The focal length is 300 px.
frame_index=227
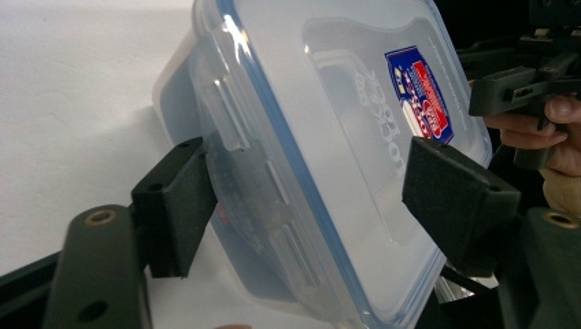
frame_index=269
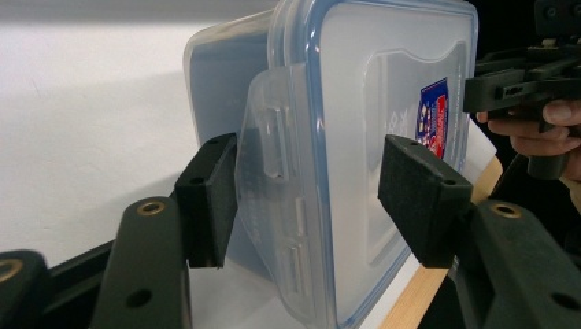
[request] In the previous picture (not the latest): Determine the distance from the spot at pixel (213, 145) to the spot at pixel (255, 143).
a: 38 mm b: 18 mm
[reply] b
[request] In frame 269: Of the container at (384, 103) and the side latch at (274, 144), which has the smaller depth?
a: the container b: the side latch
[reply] b
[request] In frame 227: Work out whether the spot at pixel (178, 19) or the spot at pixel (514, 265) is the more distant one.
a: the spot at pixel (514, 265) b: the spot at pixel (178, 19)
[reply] b
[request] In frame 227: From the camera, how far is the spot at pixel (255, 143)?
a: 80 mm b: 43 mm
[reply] a
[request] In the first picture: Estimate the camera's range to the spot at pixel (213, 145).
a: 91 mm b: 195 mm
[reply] a
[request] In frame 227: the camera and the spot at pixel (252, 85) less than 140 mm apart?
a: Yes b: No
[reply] a
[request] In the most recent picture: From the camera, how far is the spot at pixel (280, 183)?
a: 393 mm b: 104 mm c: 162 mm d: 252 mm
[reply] b
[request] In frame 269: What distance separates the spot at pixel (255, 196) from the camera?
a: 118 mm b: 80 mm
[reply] a
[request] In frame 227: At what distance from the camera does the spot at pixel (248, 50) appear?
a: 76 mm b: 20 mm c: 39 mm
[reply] a
